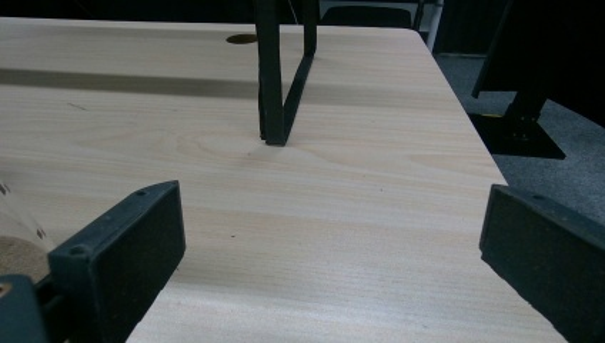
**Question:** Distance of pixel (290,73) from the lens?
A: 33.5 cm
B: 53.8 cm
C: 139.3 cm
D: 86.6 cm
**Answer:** A: 33.5 cm

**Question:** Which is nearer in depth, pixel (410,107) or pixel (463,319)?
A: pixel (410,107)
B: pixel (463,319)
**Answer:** B: pixel (463,319)

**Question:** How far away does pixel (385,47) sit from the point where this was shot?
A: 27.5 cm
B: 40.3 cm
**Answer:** B: 40.3 cm

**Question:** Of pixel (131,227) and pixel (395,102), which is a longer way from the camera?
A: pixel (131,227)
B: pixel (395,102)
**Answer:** B: pixel (395,102)

